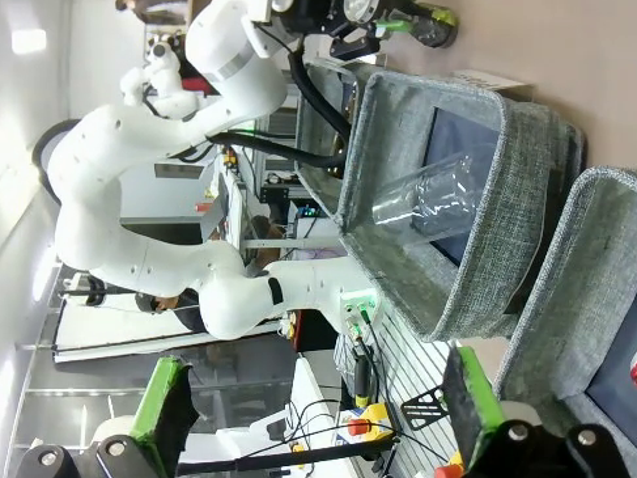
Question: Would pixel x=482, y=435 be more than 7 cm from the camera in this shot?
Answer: Yes

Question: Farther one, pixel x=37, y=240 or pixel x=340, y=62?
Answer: Pixel x=37, y=240

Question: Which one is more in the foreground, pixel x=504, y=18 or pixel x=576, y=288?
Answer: Pixel x=576, y=288

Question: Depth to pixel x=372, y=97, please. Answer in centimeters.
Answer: 58.1 cm

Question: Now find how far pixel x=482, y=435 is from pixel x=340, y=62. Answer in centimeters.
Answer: 69.8 cm

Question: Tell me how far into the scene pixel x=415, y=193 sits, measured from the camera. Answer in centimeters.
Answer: 61.7 cm

